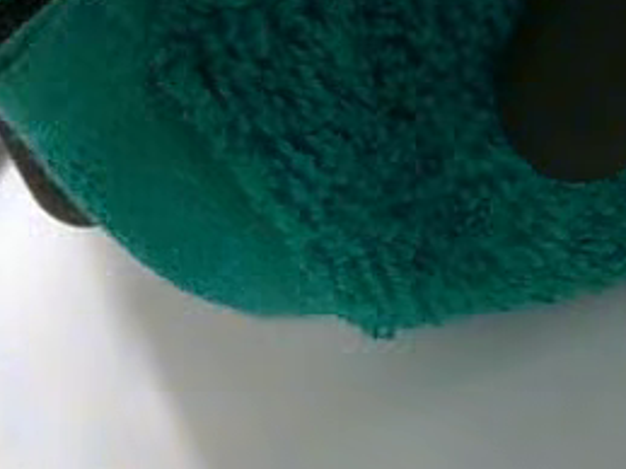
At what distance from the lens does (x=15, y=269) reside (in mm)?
223

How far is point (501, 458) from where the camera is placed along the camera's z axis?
163 mm

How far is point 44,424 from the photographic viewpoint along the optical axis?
7.84 inches

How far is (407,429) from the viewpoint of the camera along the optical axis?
171 millimetres
